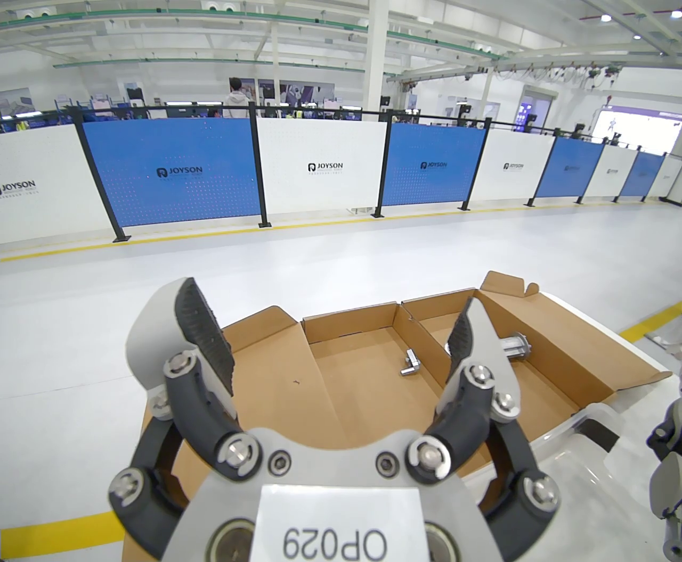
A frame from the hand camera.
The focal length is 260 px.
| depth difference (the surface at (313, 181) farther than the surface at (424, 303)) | 7.4 ft. |
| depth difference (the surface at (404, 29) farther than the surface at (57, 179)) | 6.1 ft. |
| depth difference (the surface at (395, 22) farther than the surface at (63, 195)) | 5.0 ft. |
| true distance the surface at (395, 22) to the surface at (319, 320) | 17.4 ft. |
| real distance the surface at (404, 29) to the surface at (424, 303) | 18.2 ft. |
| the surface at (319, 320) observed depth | 1.6 ft. |
